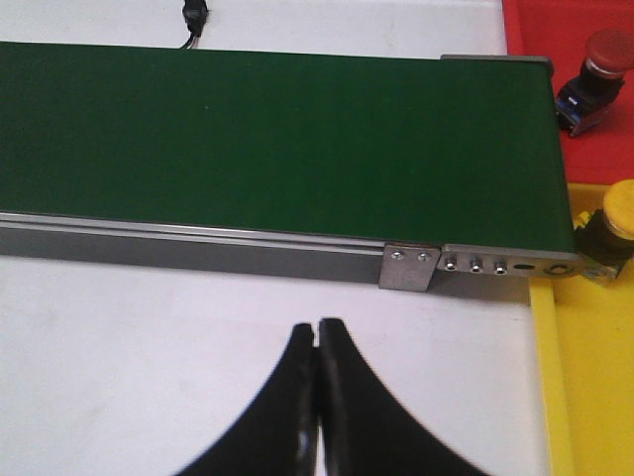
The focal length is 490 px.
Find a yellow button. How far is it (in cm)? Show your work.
Pixel: (619, 195)
Edges: (618, 182), (618, 235)
Span in pixels = 235 - 182 = 53 px
Real span ≈ 3.1 cm
Depth = focal length × real span / span in pixels = 490 × 3.1 / 53 = 28.7 cm
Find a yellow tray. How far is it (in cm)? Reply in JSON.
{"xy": [584, 319], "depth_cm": 33.0}
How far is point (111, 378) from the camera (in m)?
0.33
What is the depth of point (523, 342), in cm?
32.6
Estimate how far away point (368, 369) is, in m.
0.09
